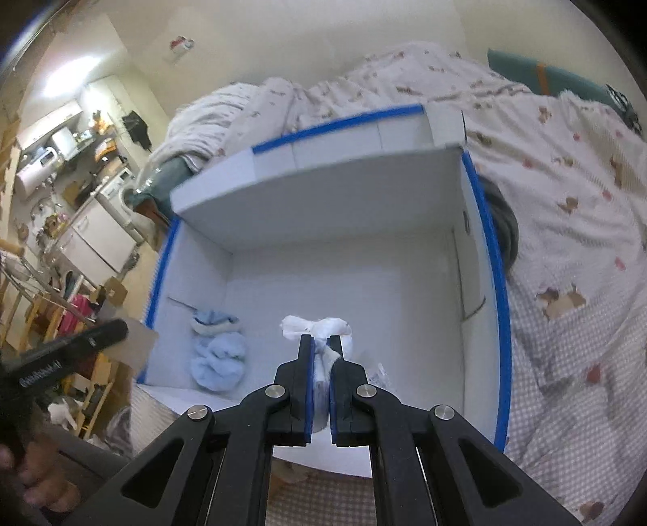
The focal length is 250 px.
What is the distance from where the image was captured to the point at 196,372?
0.925 feet

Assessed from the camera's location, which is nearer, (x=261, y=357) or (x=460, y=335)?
(x=460, y=335)

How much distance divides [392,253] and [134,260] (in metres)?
2.76

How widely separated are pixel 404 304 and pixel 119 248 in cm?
290.9

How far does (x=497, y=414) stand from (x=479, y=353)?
0.232 feet

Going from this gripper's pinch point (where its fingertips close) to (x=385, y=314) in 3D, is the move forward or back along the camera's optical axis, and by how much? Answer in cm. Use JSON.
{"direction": "forward", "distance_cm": 13.1}

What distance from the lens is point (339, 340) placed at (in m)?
0.12

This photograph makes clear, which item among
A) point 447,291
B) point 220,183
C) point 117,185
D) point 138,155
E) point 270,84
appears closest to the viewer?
point 447,291

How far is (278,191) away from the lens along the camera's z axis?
241mm

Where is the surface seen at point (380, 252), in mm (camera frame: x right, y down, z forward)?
(70, -34, 289)

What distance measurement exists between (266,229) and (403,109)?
309 mm

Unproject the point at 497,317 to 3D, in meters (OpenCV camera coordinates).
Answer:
(0.103, 0.022, 0.118)

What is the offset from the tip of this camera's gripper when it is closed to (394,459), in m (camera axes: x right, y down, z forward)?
(0.017, 0.007, -0.082)

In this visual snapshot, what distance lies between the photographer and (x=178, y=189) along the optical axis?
29.0 centimetres

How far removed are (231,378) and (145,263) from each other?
2.35 meters

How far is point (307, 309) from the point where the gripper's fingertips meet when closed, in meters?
0.17

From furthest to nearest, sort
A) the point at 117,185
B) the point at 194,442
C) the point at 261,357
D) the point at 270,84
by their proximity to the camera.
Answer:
the point at 117,185, the point at 270,84, the point at 261,357, the point at 194,442

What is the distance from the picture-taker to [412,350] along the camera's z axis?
23.5 cm

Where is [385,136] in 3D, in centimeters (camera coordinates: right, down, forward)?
(10.8, -24.4, 36.2)

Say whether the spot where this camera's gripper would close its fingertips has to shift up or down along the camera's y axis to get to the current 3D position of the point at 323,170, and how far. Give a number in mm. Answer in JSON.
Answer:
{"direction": "up", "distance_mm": 137}

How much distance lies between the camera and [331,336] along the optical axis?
4.94 inches

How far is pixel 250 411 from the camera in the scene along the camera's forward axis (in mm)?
68

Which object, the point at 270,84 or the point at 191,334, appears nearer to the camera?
the point at 191,334

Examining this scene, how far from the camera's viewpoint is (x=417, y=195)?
0.22 metres

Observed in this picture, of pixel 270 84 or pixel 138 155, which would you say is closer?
pixel 270 84

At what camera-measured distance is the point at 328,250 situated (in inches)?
12.52

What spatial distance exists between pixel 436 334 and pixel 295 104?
1133 millimetres
